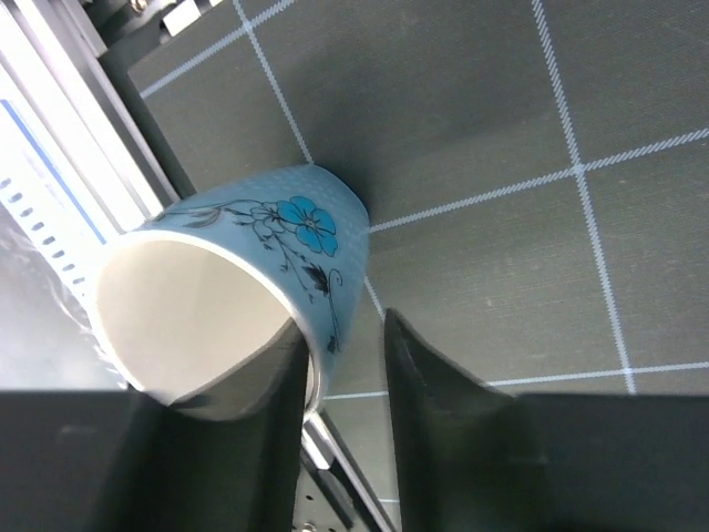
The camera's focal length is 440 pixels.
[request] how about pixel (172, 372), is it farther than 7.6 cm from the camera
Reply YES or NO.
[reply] YES
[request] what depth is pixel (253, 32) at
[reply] 18.8 cm
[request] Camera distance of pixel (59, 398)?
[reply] 3.5 cm
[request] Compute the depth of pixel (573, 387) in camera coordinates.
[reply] 22.0 cm
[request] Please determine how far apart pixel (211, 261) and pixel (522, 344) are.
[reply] 15.4 cm
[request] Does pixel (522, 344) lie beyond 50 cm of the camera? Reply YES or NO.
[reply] NO
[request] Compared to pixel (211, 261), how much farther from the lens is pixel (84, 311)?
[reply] 15.9 cm
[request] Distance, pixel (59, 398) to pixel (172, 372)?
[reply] 12.6 cm
